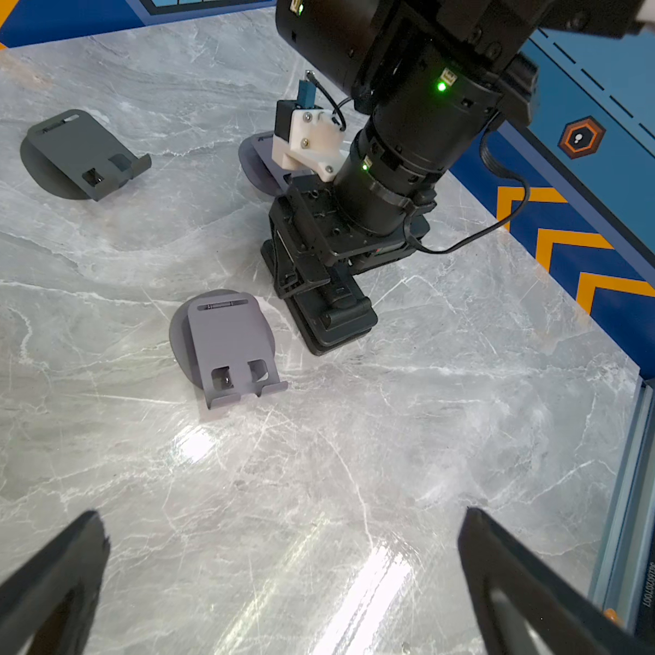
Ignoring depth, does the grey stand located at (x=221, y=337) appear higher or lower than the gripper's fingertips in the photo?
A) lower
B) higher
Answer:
B)
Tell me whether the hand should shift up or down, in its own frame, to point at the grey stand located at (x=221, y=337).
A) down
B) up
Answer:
A)
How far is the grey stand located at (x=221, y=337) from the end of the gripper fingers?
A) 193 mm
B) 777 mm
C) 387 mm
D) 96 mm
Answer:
A)
